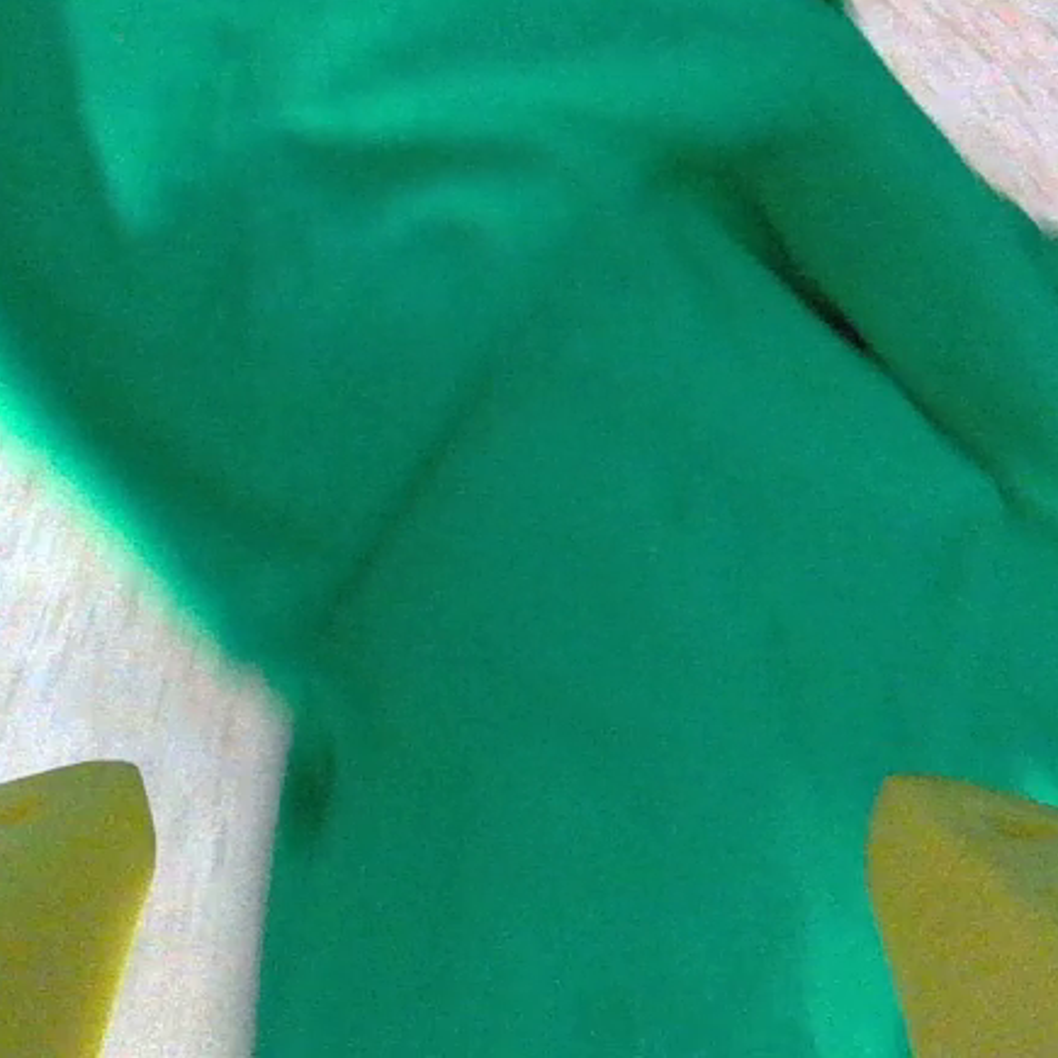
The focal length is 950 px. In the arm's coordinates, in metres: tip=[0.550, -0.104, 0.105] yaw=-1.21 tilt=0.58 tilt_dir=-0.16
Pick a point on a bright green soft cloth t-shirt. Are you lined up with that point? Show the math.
Bright green soft cloth t-shirt: pixel (485, 273)
Where the gripper would land: (355, 655)
Offset right in the picture ~ 0.026 m
Offset up in the picture ~ 0.078 m
Picture right, in the arm's axes = (cos(yaw), sin(yaw)) = (cos(-1.21), sin(-1.21)) = (0.353, -0.936)
Picture up, in the arm's axes = (-sin(yaw), cos(yaw)) = (0.936, 0.353)
Move = offset right * picture right + offset up * picture up = 0.026 * (0.353, -0.936) + 0.078 * (0.936, 0.353) = (0.082, 0.003) m
Target = tip + move = (0.550, -0.104) + (0.082, 0.003) = (0.632, -0.101) m
Distance to move = sqrt(0.082**2 + 0.003**2) = 0.082 m
Lined up (within 0.02 m)? 0.082 >= 0.02, so no
